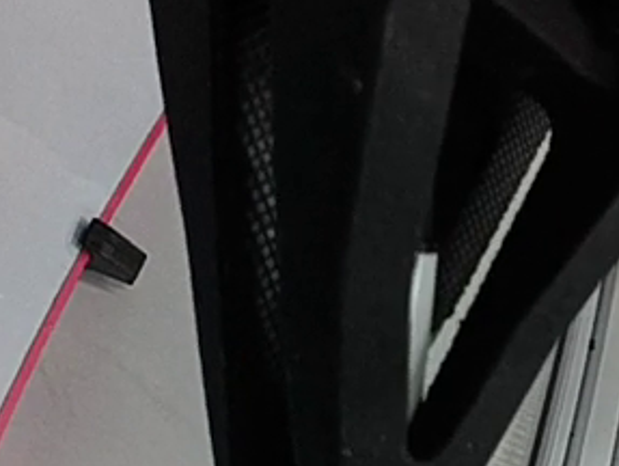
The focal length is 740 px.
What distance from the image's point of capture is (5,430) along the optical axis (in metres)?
0.289

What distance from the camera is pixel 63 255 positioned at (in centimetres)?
29.6

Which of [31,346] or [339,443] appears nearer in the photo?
[339,443]

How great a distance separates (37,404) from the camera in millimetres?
299

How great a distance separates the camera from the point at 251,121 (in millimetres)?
80

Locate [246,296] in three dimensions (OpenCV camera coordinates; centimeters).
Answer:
(-0.7, 0.7, 8.4)

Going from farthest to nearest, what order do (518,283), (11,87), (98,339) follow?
(98,339) → (11,87) → (518,283)

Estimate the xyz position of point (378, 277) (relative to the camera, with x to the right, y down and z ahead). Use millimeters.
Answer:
(6, 4, 62)

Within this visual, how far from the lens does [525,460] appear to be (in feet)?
1.159

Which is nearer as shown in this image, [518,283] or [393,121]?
[393,121]

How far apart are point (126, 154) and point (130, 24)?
61mm

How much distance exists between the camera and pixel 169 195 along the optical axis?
0.365 meters

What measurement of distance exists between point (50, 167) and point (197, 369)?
111mm

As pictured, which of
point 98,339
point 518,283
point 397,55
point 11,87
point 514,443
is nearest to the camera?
point 397,55

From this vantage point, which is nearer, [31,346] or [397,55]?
[397,55]

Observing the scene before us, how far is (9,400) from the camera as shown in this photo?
0.267m

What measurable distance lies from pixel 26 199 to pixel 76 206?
0.089 ft

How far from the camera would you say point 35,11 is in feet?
0.928

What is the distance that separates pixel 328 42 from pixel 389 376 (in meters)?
0.030

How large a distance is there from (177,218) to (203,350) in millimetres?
281

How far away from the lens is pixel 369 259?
2.40 inches

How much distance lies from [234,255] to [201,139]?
0.53 inches

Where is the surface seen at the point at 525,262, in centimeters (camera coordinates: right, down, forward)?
(2.5, 0.3, 8.2)
